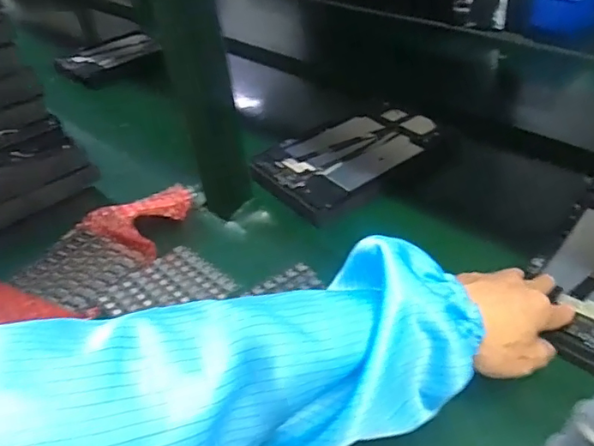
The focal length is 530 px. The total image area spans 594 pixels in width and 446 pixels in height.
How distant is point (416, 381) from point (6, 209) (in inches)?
18.00

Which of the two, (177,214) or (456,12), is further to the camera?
(456,12)

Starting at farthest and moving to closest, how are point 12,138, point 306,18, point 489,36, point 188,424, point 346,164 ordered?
point 306,18
point 489,36
point 346,164
point 12,138
point 188,424

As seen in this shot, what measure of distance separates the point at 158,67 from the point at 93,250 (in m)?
0.544

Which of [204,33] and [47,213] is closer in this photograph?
[47,213]

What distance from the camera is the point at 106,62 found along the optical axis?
1.001m

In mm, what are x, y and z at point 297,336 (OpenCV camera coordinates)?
(1, 58, 277)

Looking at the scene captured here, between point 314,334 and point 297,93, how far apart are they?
763 mm

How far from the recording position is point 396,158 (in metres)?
0.639

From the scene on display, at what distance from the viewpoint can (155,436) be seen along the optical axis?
0.229 meters

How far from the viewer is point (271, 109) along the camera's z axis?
3.314 feet

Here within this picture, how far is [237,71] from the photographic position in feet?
3.281

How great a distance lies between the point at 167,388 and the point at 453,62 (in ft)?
2.891

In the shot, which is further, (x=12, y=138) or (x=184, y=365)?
(x=12, y=138)

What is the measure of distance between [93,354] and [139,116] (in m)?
0.816

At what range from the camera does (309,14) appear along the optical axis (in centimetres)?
118.2

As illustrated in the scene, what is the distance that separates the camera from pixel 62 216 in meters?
0.606

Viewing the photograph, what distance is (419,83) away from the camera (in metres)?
0.953

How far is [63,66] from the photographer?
39.33 inches

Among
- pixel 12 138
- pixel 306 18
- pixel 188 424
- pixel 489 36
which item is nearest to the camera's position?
pixel 188 424

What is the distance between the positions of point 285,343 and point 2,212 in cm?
41.7

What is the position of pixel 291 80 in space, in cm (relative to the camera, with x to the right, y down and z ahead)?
(-0.9, -26.8, 97.6)

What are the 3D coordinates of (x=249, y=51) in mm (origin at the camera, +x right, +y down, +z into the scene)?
(-94, -347, 1050)
